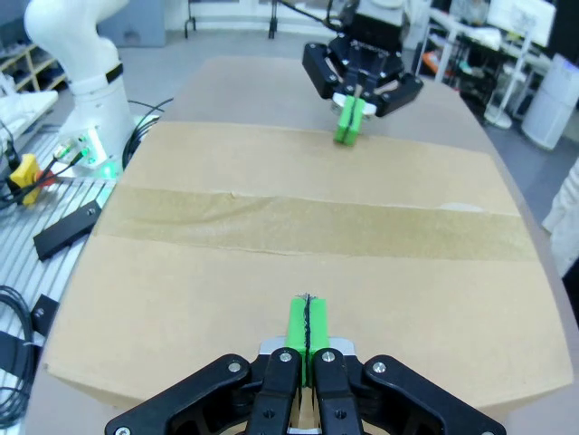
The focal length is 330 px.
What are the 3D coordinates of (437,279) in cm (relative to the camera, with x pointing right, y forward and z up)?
(8.9, 18.3, -3.3)

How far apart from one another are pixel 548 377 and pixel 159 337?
0.229m

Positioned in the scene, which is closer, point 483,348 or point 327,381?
point 327,381

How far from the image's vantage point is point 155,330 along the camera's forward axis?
153 mm

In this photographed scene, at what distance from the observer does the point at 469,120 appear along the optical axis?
575 mm

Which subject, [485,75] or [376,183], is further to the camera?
[485,75]

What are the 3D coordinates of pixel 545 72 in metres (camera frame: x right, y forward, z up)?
(2.429, 2.171, 1.447)

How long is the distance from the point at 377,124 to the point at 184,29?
12.830 feet

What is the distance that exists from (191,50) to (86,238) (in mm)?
3173

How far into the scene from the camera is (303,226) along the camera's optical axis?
0.205 meters

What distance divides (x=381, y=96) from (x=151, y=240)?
22.8 cm

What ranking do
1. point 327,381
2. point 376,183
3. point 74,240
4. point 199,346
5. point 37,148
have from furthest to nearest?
point 37,148 → point 74,240 → point 376,183 → point 199,346 → point 327,381

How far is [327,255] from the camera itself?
19.2 centimetres

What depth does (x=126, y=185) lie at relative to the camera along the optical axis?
22.3 centimetres

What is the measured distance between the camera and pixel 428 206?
0.739 feet

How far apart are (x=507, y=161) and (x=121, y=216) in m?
2.658

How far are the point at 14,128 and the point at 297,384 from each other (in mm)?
944

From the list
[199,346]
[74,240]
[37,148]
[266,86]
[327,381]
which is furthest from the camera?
[37,148]

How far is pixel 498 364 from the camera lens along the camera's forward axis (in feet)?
0.479

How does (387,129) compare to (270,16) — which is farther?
(270,16)

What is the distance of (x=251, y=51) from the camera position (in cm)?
298.3

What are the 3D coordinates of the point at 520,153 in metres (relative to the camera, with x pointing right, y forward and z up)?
(1.939, 2.235, 0.597)

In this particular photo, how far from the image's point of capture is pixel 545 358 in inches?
5.80
